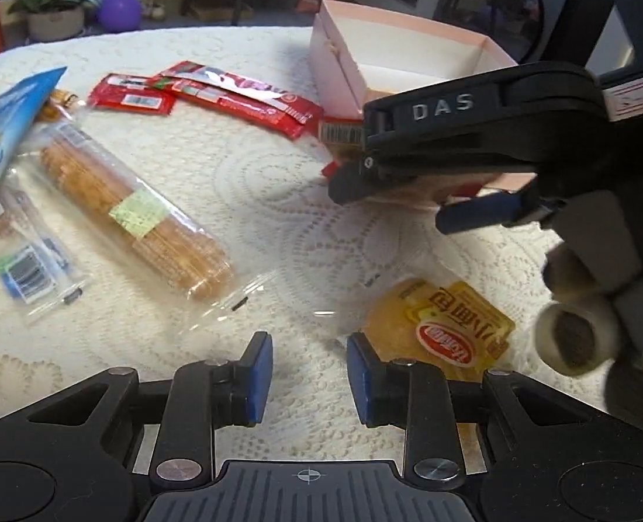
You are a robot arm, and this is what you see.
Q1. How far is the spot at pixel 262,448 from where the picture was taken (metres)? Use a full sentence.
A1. Seen from the camera, the spot at pixel 262,448 lies at a depth of 0.170m.

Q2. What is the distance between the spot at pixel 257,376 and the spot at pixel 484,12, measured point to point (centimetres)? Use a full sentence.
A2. A string stretched from the spot at pixel 257,376 to the spot at pixel 484,12 would measure 182.6cm.

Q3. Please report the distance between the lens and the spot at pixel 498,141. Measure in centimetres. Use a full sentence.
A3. The camera sees the spot at pixel 498,141 at a depth of 13.4cm.

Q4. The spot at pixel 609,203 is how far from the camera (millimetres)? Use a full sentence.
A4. The camera is separated from the spot at pixel 609,203 by 120mm.

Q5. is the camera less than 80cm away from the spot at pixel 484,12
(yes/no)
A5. no

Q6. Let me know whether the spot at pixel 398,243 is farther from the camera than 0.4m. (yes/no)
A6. no

